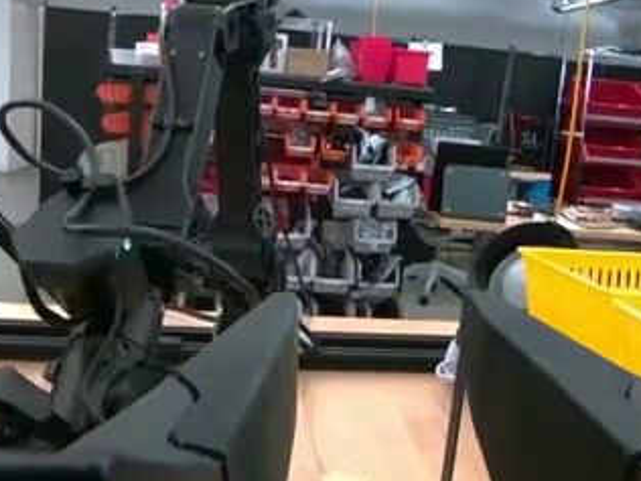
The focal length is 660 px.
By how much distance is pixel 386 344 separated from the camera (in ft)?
2.596

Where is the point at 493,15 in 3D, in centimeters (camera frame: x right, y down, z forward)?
(134.2, -174.6, 499.8)

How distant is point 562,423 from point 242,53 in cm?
56.7

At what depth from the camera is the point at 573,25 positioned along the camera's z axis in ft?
16.529

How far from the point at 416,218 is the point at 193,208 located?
1.971 m

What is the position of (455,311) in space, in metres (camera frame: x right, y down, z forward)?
(0.746, 0.389, 3.673)

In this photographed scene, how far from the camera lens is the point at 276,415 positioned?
0.083m

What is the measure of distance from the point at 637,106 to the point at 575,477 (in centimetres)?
505.9

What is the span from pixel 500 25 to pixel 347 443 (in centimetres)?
497.8

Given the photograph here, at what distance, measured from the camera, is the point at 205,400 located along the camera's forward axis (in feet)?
0.226

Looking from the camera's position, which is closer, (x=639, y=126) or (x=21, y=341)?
(x=21, y=341)

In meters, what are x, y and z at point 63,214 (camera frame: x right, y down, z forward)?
(-0.156, -0.016, 0.395)

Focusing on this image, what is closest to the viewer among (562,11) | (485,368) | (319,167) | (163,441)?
(163,441)

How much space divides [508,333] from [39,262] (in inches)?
13.01

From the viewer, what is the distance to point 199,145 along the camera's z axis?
494 millimetres

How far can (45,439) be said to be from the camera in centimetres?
34.2

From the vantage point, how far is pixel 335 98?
2304 millimetres

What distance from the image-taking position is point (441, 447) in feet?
1.977

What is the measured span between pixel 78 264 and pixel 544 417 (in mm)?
332

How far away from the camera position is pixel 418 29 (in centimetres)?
499.5

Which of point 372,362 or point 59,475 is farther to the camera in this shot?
point 372,362

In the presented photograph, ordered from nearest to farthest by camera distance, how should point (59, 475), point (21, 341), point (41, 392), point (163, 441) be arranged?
point (59, 475), point (163, 441), point (41, 392), point (21, 341)

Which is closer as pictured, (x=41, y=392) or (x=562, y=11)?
(x=41, y=392)
